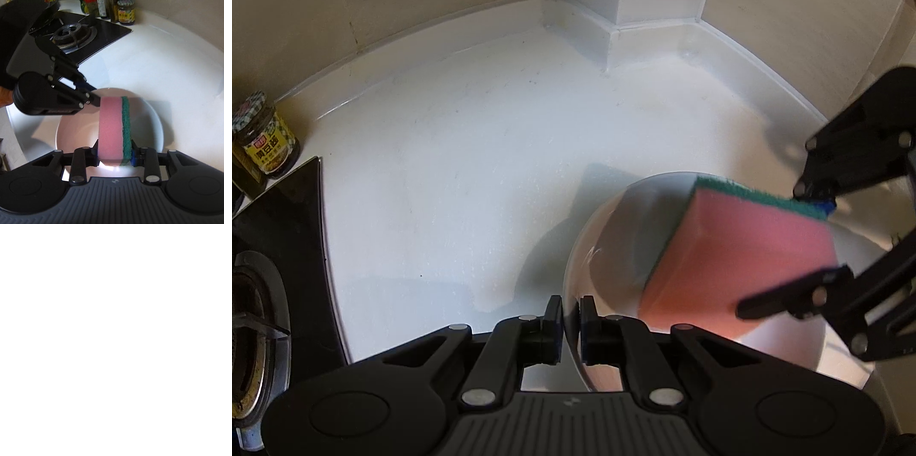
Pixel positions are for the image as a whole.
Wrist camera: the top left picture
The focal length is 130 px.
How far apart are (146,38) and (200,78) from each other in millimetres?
230

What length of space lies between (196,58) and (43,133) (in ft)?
1.644

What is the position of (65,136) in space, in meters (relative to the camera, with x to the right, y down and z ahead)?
(-0.088, 0.046, 0.232)

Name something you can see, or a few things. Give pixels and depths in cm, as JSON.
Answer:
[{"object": "pink sponge", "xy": [110, 129], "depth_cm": 10.3}, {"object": "black gas hob", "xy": [77, 38], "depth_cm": 41.1}]

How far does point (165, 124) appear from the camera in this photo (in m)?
0.257

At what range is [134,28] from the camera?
436 mm

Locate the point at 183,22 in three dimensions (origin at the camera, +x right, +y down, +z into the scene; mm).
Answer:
(232, -295, 299)

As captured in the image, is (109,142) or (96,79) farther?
(96,79)

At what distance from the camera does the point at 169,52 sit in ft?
1.160

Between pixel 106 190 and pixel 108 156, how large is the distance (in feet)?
0.149

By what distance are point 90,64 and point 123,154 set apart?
330 mm

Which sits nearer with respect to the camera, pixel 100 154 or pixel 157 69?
pixel 100 154

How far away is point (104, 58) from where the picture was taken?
1.209 ft

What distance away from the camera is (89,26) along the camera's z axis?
467 millimetres

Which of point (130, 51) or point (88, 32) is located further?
point (88, 32)

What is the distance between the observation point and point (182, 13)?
0.276 metres

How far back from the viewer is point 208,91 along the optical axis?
27.6 centimetres

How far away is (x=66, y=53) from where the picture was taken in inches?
15.52
